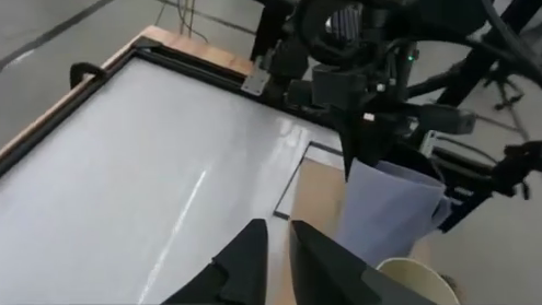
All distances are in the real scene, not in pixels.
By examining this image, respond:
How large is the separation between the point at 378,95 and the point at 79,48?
234.7 centimetres

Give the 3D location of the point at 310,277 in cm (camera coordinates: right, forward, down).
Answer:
(0.9, 8.0, 2.8)

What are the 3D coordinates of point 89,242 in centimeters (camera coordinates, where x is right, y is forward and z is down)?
(-27.2, 50.4, 13.4)

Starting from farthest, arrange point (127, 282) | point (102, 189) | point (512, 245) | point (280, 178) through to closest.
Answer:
1. point (512, 245)
2. point (280, 178)
3. point (102, 189)
4. point (127, 282)

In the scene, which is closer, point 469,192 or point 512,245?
point 469,192

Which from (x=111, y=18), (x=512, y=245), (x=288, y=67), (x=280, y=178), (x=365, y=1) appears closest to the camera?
(x=365, y=1)

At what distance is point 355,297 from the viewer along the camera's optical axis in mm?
60

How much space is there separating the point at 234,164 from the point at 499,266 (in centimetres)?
146.3

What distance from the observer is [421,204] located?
322mm

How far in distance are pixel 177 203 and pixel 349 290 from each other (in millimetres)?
556

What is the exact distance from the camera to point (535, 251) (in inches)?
65.75

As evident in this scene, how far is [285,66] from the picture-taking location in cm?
80.3

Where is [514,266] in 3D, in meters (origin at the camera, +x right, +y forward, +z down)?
(1.063, 1.587, 0.501)

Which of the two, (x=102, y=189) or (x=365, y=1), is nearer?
(x=365, y=1)

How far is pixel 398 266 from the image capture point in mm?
294

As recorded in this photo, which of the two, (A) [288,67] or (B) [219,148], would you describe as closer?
(B) [219,148]

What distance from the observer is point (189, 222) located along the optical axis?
22.36 inches

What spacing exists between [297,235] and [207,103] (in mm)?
723

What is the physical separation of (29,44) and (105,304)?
2.223 meters

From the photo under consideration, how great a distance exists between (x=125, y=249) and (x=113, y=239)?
0.026 m

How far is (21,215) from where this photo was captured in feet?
1.662

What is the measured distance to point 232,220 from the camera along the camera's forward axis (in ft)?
1.936

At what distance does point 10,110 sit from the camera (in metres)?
1.685
